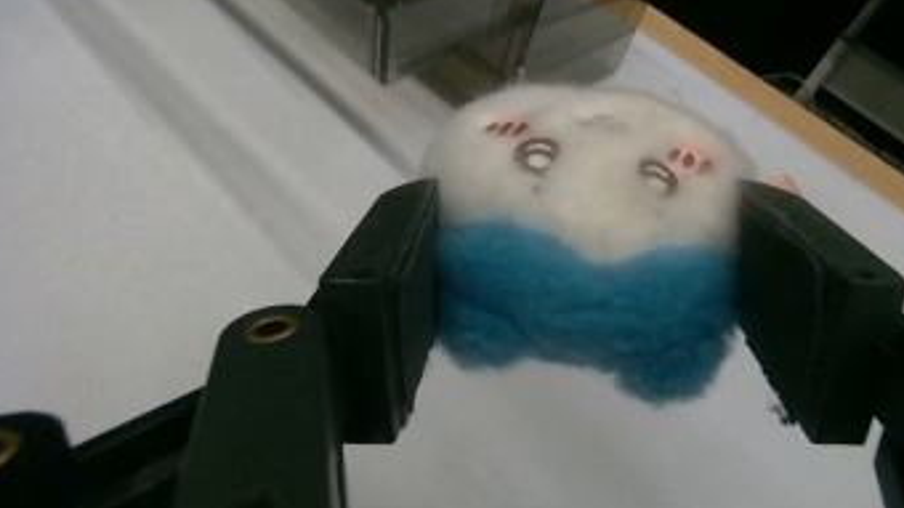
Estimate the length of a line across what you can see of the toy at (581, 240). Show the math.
Physical span ~ 4.5 cm
Endpoints: (440, 231), (732, 251)
Apparent span = sqrt((732 - 440)**2 + (251 - 231)**2) = 293 px
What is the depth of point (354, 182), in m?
0.267
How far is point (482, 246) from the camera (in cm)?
8.3
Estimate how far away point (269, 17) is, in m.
0.333
